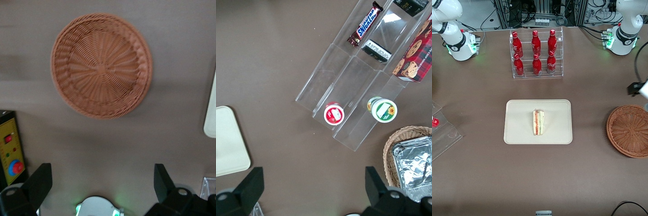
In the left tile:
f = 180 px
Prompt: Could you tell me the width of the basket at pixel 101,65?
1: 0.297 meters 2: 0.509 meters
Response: 1

